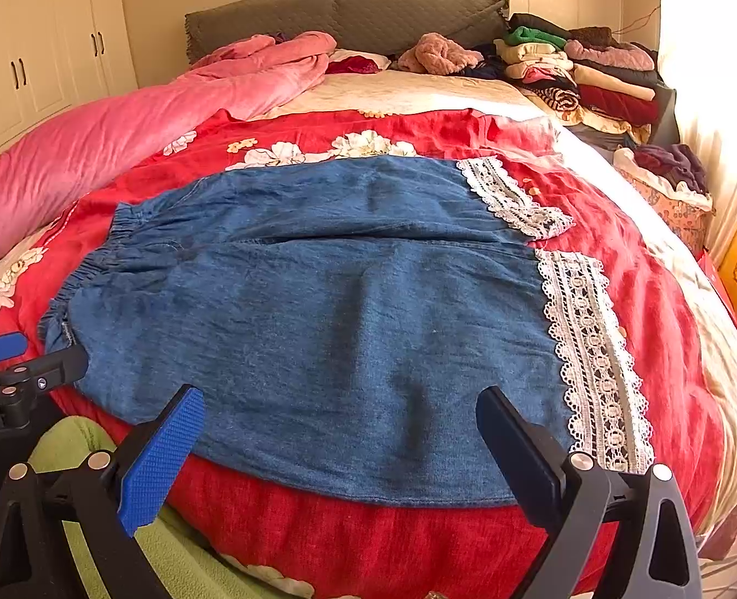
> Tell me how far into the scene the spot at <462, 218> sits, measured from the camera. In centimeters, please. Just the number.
34.3
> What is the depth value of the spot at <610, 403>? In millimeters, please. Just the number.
171
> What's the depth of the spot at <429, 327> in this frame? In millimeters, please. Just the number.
230
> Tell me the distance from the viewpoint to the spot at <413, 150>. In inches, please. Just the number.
18.8
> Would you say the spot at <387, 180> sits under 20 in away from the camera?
yes
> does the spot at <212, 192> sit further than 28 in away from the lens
no
